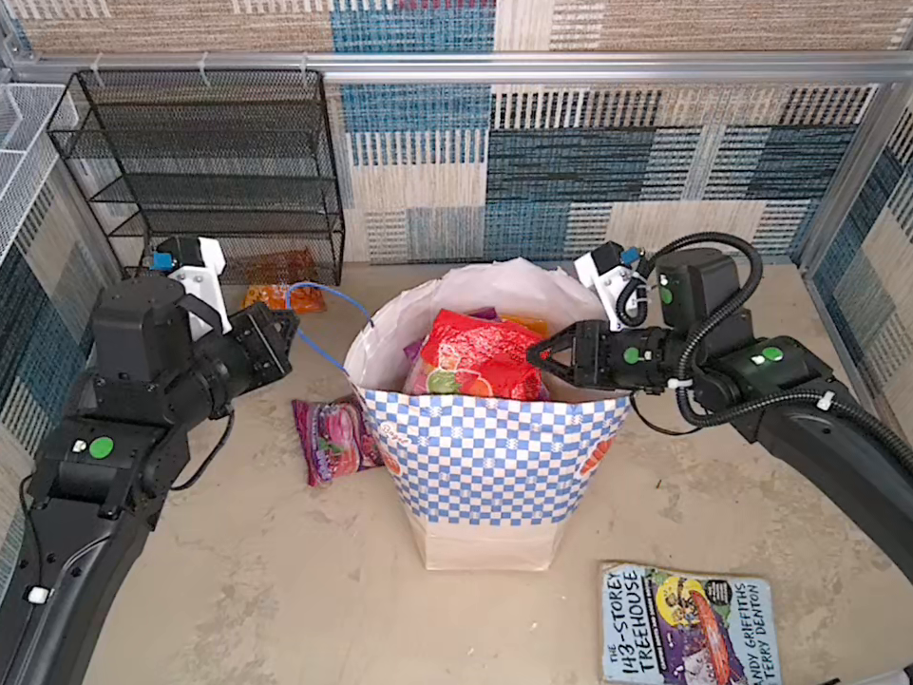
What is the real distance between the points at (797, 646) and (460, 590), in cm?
39.8
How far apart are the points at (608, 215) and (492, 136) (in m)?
0.260
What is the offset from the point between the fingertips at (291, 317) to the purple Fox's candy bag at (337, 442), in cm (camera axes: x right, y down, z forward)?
0.9, 16.2, 27.1
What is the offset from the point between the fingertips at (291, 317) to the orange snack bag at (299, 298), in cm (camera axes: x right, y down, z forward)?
-7.8, -4.3, 45.9
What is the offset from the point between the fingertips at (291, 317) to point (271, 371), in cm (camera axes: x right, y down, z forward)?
0.3, 4.9, -9.9
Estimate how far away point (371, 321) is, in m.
0.810
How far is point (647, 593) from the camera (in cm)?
85.4
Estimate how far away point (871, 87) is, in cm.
104.6
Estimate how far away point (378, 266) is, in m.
1.274
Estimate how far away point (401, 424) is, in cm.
75.2
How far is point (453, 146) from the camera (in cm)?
110.6
